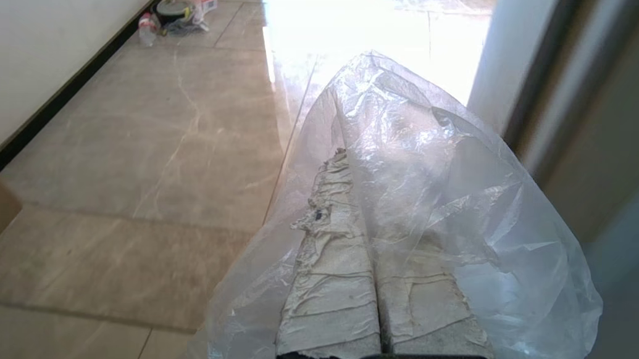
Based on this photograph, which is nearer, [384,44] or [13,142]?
[13,142]

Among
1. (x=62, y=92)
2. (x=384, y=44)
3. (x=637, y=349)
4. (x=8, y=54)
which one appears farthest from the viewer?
(x=384, y=44)

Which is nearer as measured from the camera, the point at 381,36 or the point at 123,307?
the point at 123,307

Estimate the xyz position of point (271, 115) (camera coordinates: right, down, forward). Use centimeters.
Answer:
(-14.8, -19.5, 123.1)

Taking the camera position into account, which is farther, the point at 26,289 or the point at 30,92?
the point at 30,92

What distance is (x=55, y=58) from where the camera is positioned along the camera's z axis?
125.8 cm

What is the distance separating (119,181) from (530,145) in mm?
998

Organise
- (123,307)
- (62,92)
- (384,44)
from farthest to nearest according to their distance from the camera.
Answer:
(384,44) > (62,92) > (123,307)

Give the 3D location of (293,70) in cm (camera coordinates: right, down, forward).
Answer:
(-9.1, -38.2, 140.8)

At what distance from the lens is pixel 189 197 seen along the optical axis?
39.73 inches

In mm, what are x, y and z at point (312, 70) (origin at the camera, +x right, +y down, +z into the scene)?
(-26, -378, 1399)

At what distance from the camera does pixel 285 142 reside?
3.787ft

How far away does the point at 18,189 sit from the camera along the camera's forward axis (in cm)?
104.3

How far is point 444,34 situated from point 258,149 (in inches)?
36.53

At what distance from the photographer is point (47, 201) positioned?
3.316 ft

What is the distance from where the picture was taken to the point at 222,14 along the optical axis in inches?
67.80

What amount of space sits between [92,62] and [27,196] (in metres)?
0.595

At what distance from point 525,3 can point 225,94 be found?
1.070 meters

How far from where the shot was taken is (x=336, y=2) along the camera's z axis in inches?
69.98

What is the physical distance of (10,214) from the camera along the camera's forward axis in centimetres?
96.1

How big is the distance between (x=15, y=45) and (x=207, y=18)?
2.454 feet

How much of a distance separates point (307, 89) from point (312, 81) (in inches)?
1.79

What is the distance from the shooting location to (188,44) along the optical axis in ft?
5.083
